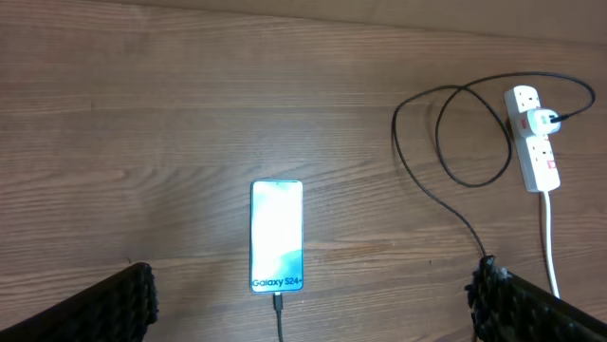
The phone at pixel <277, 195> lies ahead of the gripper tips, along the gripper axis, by 32.4cm.
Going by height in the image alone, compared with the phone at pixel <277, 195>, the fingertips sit lower.
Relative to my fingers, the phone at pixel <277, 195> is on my left.
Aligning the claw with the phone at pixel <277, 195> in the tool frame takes 4.0cm left and 16.0cm down.
